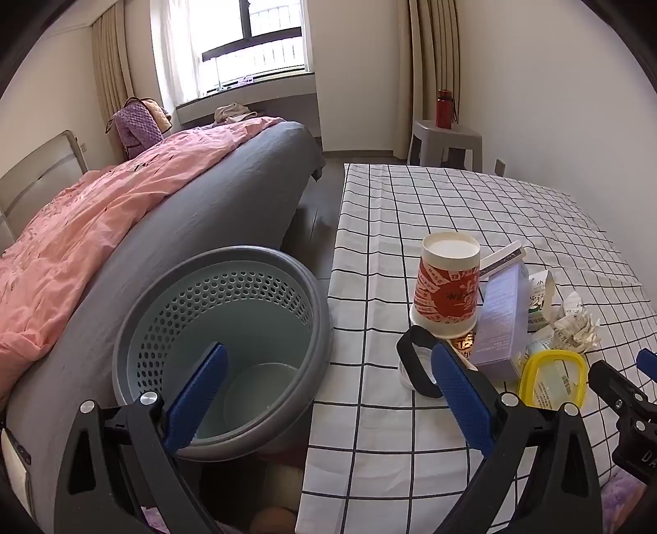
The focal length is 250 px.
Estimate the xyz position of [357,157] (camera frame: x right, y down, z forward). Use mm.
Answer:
(230, -986, 1862)

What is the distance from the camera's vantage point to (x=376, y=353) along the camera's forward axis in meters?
0.219

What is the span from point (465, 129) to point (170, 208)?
3.854 feet

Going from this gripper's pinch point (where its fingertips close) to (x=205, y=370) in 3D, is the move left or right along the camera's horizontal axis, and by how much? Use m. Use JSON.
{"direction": "left", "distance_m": 0.049}

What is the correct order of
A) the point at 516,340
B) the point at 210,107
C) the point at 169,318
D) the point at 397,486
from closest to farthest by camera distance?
the point at 397,486 < the point at 516,340 < the point at 169,318 < the point at 210,107

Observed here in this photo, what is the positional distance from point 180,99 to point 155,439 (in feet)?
9.387

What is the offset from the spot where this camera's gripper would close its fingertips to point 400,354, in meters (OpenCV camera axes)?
(0.060, 0.028, 0.071)

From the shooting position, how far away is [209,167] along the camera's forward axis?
0.560m

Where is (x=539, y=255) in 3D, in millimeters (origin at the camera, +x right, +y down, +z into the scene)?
(329, -39, 293)

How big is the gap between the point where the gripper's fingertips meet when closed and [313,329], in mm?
89

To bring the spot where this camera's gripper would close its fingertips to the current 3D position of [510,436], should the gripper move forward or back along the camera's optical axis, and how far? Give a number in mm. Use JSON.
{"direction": "back", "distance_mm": 85}

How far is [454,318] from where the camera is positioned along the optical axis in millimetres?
200

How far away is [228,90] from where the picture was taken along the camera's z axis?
164.9 centimetres

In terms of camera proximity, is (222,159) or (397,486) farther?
(222,159)

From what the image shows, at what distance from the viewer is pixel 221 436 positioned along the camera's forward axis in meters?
0.151

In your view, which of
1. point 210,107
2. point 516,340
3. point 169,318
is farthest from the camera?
point 210,107

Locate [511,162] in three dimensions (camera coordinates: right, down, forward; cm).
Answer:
(89.7, -58.2, 90.2)

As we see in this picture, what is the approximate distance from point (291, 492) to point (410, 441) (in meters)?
0.464

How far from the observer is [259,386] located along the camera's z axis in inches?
16.75

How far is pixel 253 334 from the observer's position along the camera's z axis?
0.413 metres

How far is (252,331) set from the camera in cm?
40.9

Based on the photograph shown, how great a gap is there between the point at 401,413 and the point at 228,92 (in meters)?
2.526

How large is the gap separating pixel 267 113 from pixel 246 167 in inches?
74.15

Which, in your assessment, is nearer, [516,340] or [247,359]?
[516,340]

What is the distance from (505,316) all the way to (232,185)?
0.558m

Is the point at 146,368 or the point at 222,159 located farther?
the point at 222,159

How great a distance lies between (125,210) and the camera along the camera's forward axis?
0.359 m
